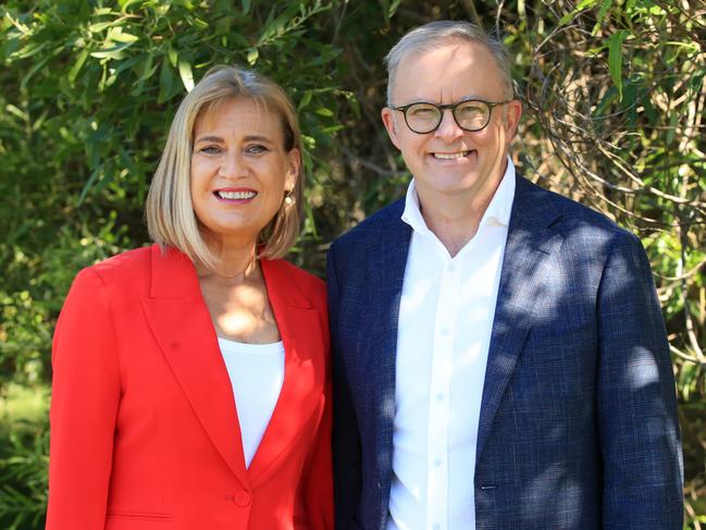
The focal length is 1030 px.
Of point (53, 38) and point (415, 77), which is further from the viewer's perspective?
point (53, 38)

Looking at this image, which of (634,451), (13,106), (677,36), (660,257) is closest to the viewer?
(634,451)

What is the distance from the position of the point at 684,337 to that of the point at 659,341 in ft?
5.82

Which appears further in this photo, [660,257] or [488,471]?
[660,257]

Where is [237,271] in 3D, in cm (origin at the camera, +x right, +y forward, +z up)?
(-32, 287, -2)

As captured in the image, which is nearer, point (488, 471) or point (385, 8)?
point (488, 471)

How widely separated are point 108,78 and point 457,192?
1410 millimetres

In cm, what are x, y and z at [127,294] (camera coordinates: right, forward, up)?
(-56, 258, -7)

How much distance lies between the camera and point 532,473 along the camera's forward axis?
2.44 m

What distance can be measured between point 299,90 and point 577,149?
968 mm

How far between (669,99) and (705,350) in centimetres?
109

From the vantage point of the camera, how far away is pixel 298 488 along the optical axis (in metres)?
2.76

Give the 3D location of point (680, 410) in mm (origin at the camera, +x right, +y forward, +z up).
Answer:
(1271, 4004, -566)

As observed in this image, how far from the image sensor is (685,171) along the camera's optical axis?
3488 millimetres

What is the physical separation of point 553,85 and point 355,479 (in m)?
1.41

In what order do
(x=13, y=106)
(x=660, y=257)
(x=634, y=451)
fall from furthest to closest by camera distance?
(x=13, y=106) → (x=660, y=257) → (x=634, y=451)

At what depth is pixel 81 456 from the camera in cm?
246

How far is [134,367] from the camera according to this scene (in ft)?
8.23

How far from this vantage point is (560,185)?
3.67 meters

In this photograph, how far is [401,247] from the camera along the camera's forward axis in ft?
9.04

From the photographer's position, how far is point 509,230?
2598 millimetres

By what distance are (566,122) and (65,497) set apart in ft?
5.98

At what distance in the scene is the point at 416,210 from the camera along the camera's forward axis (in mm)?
2736
